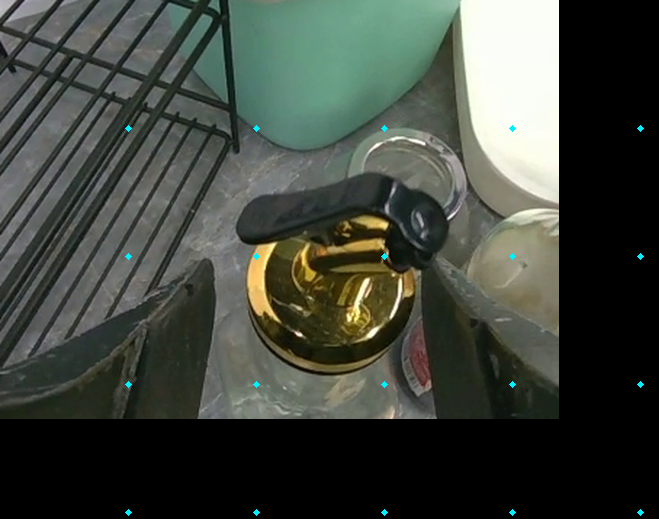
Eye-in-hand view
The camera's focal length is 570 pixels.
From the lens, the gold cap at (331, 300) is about 4.3 inches away.
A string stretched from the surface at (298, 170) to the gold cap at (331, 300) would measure 13.1 inches.
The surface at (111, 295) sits 15.2 inches from the camera.
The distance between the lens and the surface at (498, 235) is 8.9 inches.
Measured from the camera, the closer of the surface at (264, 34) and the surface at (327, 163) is the surface at (264, 34).
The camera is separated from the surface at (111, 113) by 17.8 inches.
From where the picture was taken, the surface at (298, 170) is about 17.2 inches away.
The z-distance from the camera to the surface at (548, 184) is 17.1 inches.
